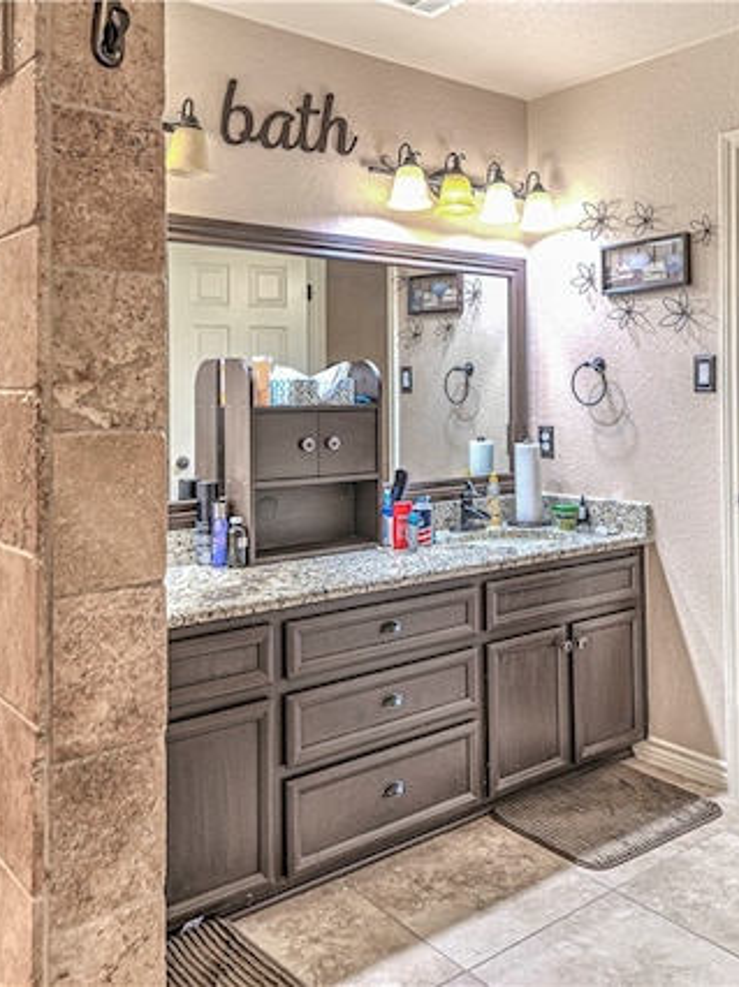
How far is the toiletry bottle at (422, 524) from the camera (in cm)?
290.0
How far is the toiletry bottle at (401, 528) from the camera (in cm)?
280.7
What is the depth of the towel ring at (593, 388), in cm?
327.8
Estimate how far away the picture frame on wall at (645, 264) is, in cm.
305.9
